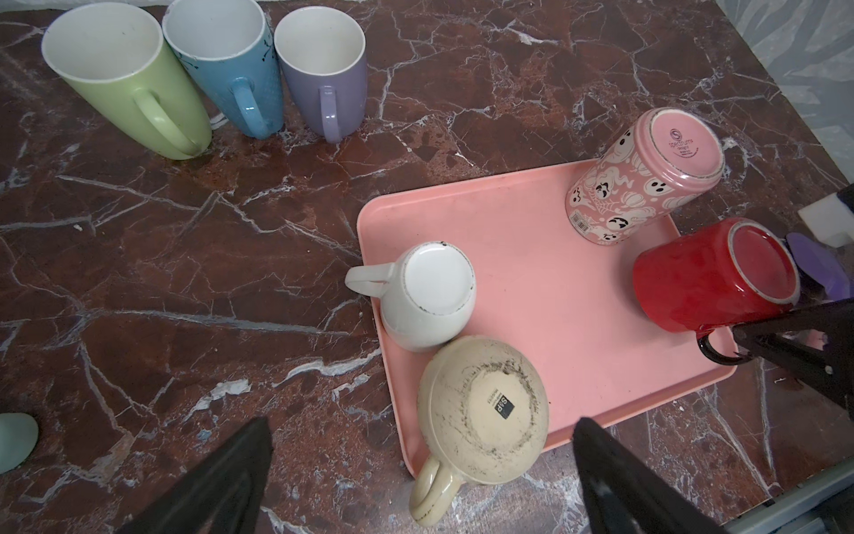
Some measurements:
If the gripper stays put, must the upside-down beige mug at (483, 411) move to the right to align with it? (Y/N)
N
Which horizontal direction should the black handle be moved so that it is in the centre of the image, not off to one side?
left
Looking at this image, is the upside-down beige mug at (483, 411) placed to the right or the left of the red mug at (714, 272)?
left
